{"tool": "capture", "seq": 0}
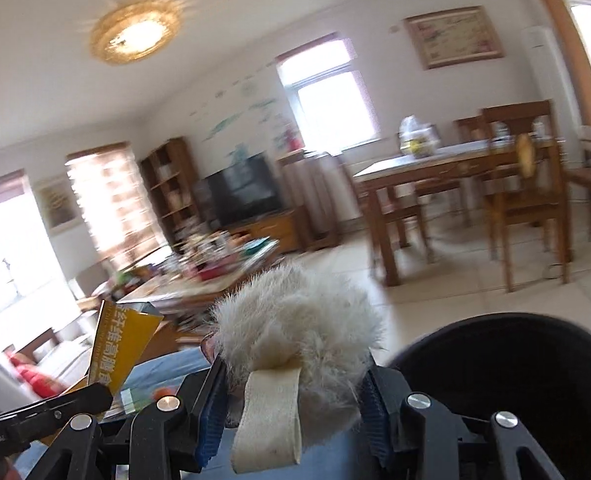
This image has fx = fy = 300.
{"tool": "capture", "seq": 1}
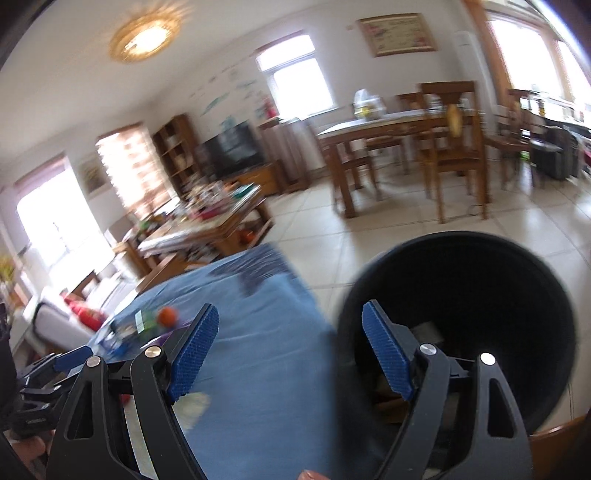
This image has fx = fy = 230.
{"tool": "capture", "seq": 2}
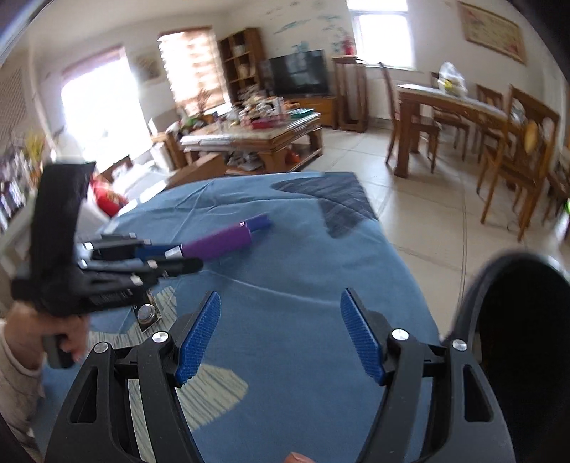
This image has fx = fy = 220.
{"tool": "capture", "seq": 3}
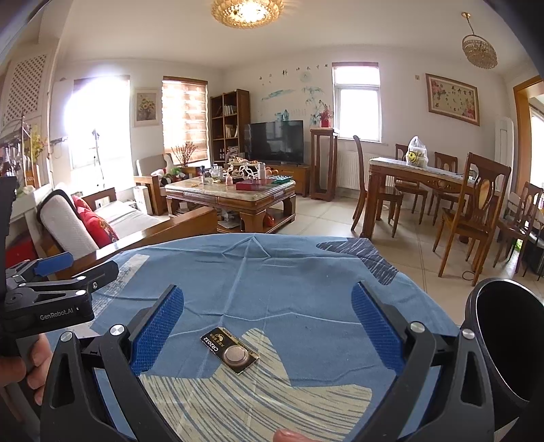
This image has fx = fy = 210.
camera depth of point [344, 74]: 2.6 m
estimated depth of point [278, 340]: 0.2 m
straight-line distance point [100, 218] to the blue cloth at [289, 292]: 1.1 m
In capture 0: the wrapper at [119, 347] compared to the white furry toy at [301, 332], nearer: the white furry toy
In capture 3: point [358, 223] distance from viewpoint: 2.2 m
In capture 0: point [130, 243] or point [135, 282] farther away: point [130, 243]
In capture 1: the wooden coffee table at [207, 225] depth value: 1.8 m
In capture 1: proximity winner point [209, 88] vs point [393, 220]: point [393, 220]
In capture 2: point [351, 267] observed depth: 0.2 m
